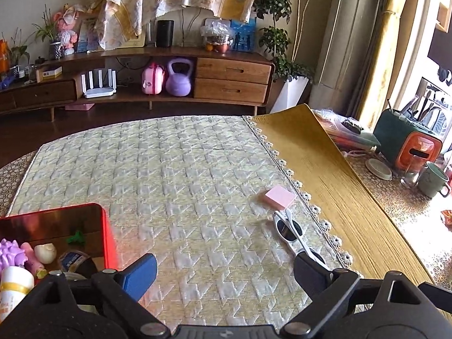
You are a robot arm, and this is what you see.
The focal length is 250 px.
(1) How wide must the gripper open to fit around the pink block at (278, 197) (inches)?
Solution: 1.6 in.
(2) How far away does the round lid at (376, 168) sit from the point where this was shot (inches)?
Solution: 21.8 in.
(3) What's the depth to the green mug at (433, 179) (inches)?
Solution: 18.9 in.
